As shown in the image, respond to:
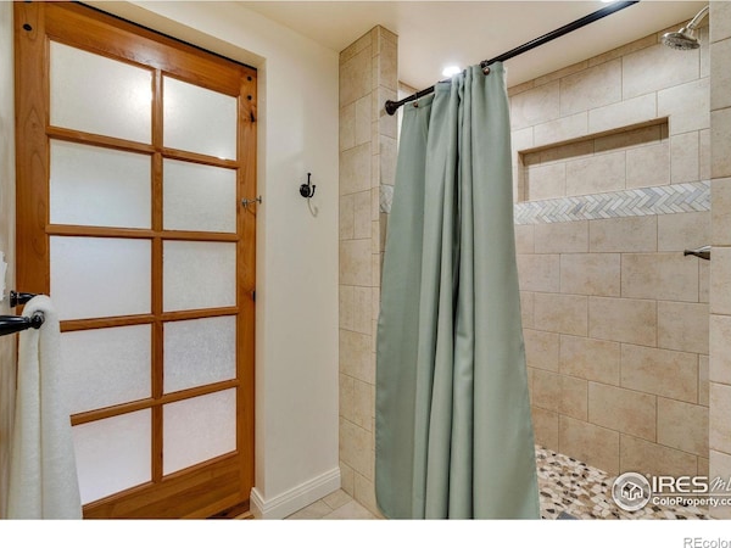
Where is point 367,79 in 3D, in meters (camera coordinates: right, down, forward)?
(0.01, -0.98, 1.75)

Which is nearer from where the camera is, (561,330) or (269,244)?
(269,244)

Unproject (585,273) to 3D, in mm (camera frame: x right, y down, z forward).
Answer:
(1327, -3, 2065)

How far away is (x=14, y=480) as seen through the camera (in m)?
0.69

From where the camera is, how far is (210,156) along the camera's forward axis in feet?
5.23

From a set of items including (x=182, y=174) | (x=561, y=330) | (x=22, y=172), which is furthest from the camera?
(x=561, y=330)

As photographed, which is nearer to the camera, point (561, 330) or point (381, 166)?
point (381, 166)

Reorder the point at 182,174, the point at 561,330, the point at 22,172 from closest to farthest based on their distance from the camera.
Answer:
the point at 22,172 < the point at 182,174 < the point at 561,330

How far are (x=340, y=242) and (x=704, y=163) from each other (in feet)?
6.01

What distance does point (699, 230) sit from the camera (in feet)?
5.45

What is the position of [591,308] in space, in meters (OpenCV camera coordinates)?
(1.35, 0.21, 2.04)

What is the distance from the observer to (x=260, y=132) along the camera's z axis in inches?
66.7

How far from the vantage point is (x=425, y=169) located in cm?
147

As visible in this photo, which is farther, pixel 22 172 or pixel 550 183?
pixel 550 183

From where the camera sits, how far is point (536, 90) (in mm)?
2296

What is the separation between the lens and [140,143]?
4.64ft

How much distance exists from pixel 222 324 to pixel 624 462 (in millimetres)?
2277

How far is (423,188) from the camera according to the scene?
1.51 metres

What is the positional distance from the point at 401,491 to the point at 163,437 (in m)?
1.05

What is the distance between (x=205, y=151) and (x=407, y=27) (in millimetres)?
1156

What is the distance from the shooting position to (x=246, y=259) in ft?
5.57

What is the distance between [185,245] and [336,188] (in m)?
0.81

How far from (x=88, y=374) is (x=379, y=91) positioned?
5.65 feet
